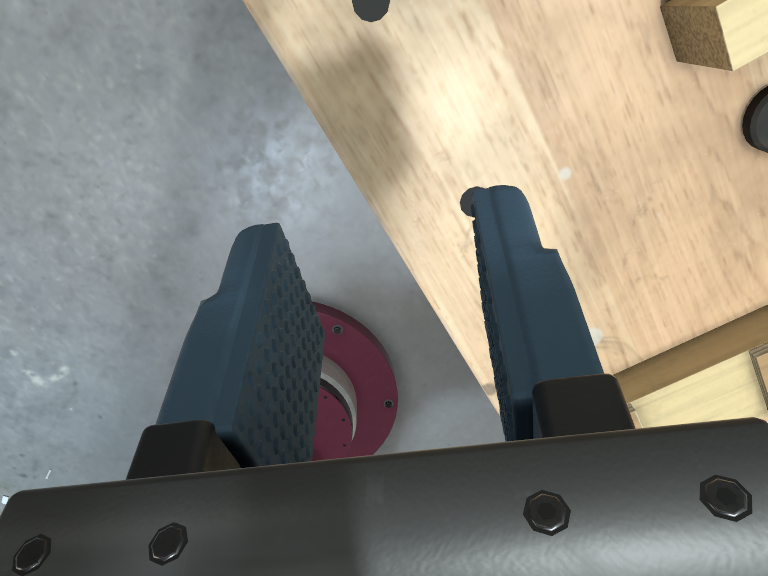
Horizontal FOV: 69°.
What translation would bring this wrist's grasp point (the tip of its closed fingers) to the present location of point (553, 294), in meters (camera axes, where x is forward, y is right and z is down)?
(-0.042, 0.026, 0.005)

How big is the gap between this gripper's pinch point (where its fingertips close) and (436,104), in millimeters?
194

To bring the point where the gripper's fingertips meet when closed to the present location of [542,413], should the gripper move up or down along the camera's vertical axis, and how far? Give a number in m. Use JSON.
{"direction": "down", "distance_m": 0.021}

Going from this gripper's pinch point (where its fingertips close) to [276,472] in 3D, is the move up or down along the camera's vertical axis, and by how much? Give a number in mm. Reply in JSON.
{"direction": "down", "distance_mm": 27}

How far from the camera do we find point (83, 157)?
1.170m

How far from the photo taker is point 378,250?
50.75 inches

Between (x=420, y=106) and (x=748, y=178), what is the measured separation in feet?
0.646

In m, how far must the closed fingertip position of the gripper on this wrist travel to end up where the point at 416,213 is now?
0.200

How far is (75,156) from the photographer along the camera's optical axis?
3.833 ft

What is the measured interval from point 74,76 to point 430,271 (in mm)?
1069

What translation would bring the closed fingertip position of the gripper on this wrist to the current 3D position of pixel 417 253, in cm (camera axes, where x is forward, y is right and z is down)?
(20.7, 1.9, -1.7)

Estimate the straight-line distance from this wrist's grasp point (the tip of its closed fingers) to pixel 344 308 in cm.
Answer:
122.8

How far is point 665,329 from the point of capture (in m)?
0.369

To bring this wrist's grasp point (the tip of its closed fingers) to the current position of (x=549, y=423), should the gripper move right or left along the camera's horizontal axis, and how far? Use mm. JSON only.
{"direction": "right", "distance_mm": 20}

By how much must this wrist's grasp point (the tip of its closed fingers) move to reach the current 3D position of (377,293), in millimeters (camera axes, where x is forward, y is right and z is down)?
(1208, -17, 18)

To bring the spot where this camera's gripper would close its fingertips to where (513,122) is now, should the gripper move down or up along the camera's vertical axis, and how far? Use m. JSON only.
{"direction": "up", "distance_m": 0.086}

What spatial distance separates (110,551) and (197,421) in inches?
0.85

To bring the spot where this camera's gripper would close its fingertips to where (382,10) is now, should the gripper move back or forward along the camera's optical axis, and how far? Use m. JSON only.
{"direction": "forward", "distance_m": 0.146}

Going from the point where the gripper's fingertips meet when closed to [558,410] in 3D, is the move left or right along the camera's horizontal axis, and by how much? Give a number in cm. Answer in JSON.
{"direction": "right", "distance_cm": 2.1}

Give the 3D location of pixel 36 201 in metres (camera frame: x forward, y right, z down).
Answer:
(1.208, -0.753, -0.187)
